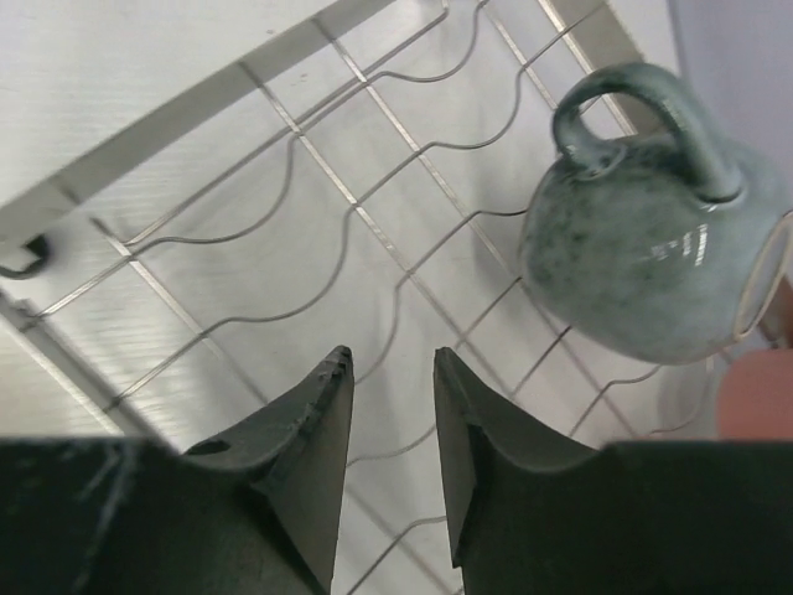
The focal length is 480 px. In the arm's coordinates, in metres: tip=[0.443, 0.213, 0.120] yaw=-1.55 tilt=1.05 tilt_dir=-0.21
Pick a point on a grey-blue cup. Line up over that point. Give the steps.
Grey-blue cup: pixel (657, 242)
Spot straight below the gripper: (321, 359)
Gap right in the image ~ 0.089 m
Gap up in the image ~ 0.040 m
Image right, in the arm's axes = (cos(yaw), sin(yaw)) = (cos(-1.55), sin(-1.55)) = (0.021, -1.000)
Image up, in the arm's axes = (-sin(yaw), cos(yaw)) = (1.000, 0.021)
Move = gap right * image right + gap up * image up = 0.089 * (0.021, -1.000) + 0.040 * (1.000, 0.021) = (0.042, -0.088) m
New position = tip + move = (0.443, 0.213) + (0.042, -0.088) = (0.485, 0.125) m
Length of the move = sqrt(0.042**2 + (-0.088)**2) = 0.098 m
Lined up before the move (within 0.02 m)? 0.098 >= 0.02, so no
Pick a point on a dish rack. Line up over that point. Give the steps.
Dish rack: pixel (227, 253)
Spot straight below the gripper: (321, 359)
Gap right in the image ~ -0.048 m
Gap up in the image ~ 0.050 m
Image right, in the arm's axes = (cos(yaw), sin(yaw)) = (cos(-1.55), sin(-1.55)) = (0.021, -1.000)
Image up, in the arm's axes = (-sin(yaw), cos(yaw)) = (1.000, 0.021)
Move = gap right * image right + gap up * image up = -0.048 * (0.021, -1.000) + 0.050 * (1.000, 0.021) = (0.049, 0.049) m
New position = tip + move = (0.443, 0.213) + (0.049, 0.049) = (0.492, 0.262) m
Length of the move = sqrt(0.049**2 + 0.049**2) = 0.069 m
Lined up before the move (within 0.02 m)? 0.069 >= 0.02, so no
